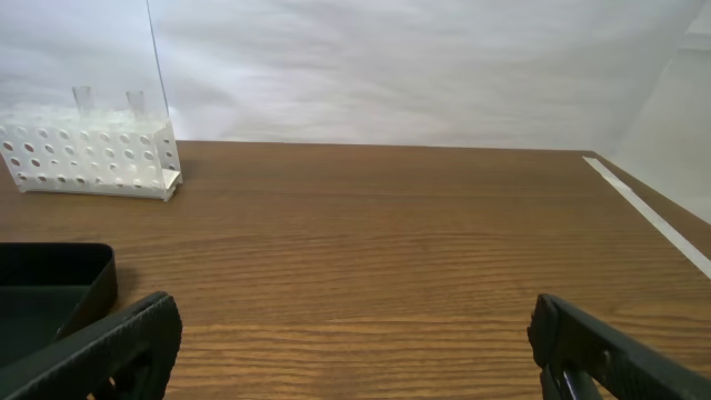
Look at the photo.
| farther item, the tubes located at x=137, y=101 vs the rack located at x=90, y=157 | the tubes |
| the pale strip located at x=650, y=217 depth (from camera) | 50.1 centimeters |
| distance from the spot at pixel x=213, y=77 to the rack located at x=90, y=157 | 21.3 centimeters |
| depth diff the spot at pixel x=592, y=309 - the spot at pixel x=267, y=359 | 7.1 centimeters |
